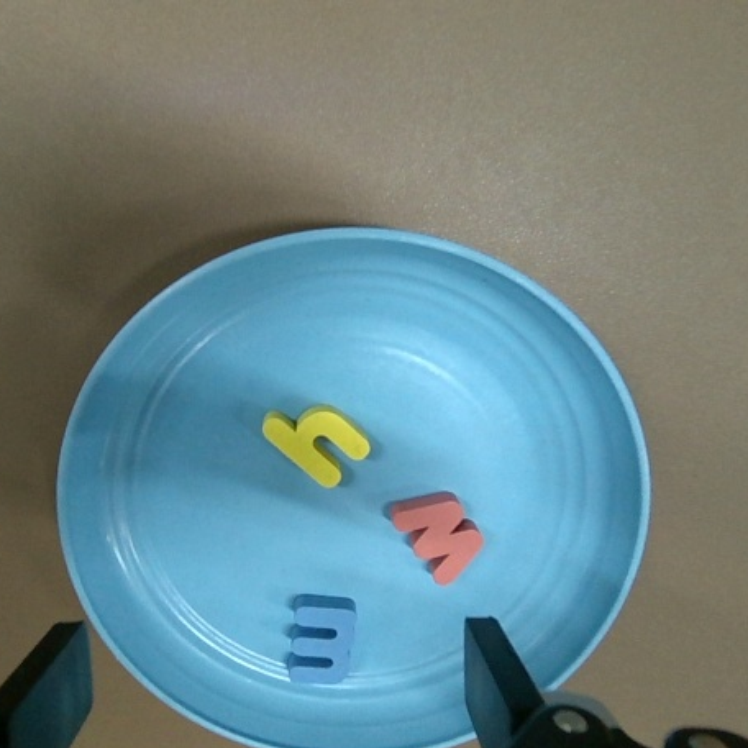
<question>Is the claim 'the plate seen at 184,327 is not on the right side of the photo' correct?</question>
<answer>Yes.</answer>
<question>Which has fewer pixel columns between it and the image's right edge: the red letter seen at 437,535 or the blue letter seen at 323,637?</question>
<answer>The red letter.</answer>
